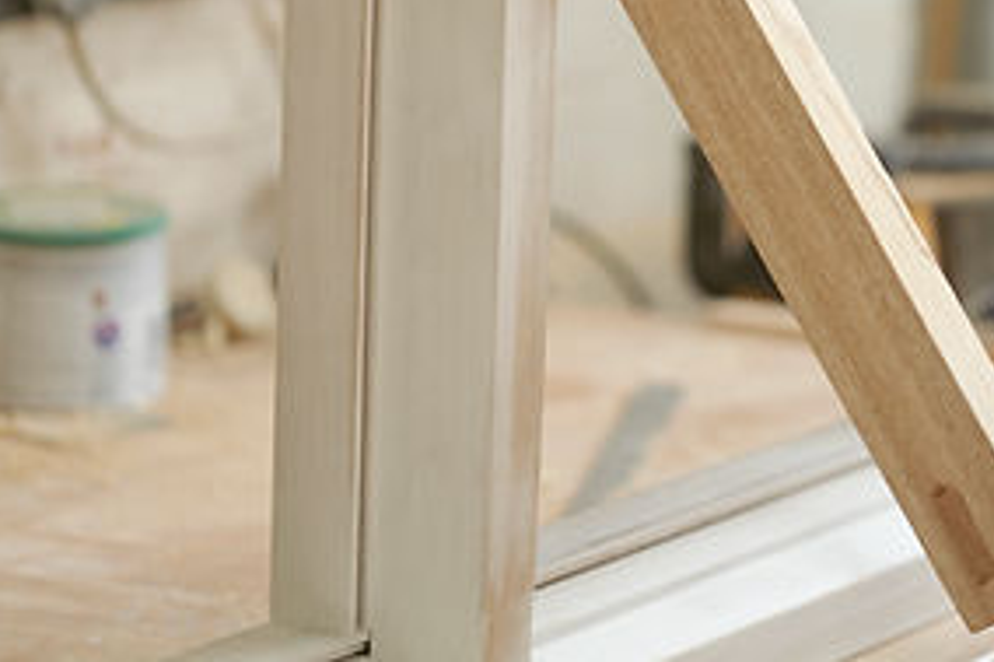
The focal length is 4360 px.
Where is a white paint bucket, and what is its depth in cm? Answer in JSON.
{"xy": [64, 299], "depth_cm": 337.2}
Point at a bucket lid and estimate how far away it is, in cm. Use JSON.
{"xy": [61, 215], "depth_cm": 340.6}
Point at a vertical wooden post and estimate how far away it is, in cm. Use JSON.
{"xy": [327, 166], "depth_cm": 246.5}
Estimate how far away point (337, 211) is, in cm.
246.2
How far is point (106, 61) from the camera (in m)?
3.663
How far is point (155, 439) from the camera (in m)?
3.208
